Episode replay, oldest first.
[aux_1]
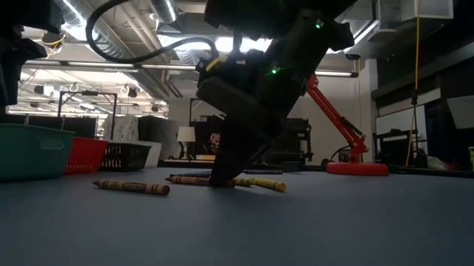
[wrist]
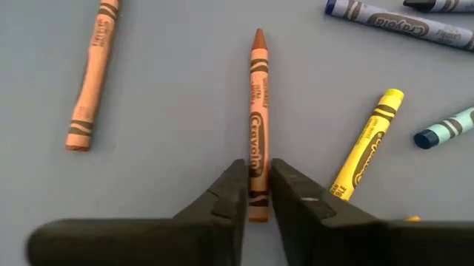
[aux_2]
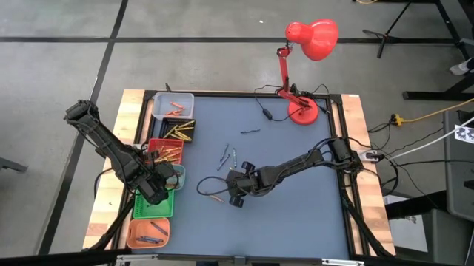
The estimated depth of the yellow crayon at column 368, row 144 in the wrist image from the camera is 10.6 cm.
